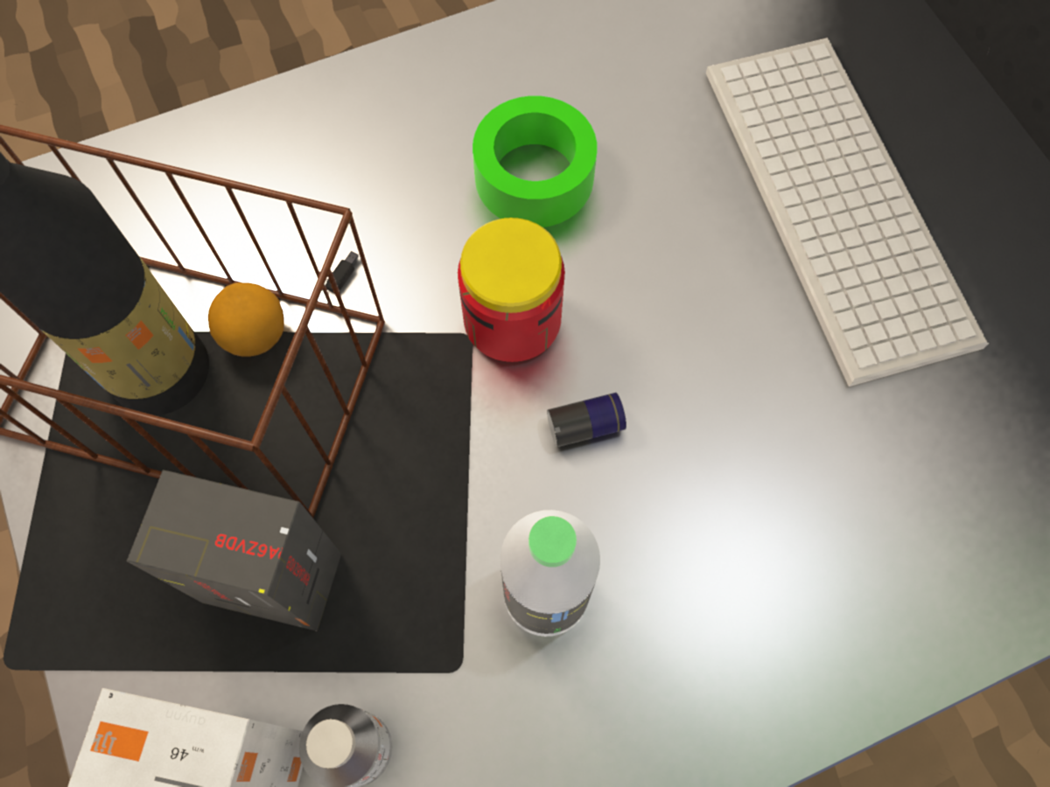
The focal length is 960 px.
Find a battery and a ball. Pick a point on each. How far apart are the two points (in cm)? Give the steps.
Battery: at (586, 419), depth ≈ 79.4 cm
Ball: at (246, 319), depth ≈ 79.7 cm
Offset in the image plane ≈ 29.6 cm
Depth offset = 79.7 - 79.4 = 0.3 cm
Straight-line distance = sqrt(offset in the image plane^2 + depth offset^2) = sqrt(29.6^2 + 0.3^2) = 29.6 cm
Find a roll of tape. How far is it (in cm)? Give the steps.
Pixel: (535, 129)
Edge pixels: (473, 153), (595, 167)
Apparent span = sqrt((595 - 473)^2 + (167 - 153)^2) = 123 px
Actual span ≈ 11.3 cm
Depth = focal length * actual span / apparent span = 960 * 11.3 / 123 = 88.2 cm
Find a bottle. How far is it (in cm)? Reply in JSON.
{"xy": [345, 747], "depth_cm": 62.6}
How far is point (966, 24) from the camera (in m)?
0.963
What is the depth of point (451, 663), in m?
0.750
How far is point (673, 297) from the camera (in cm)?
87.3
